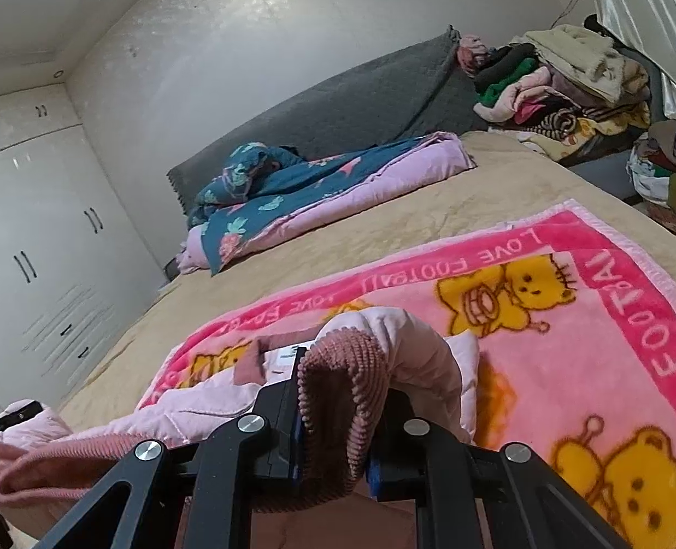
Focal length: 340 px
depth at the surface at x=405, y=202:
111.6 cm.
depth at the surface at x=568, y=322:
36.4 cm.
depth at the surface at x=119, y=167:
236.2 cm.
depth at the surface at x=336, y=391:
7.9 cm.
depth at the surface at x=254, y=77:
193.3 cm.
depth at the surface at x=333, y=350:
7.9 cm.
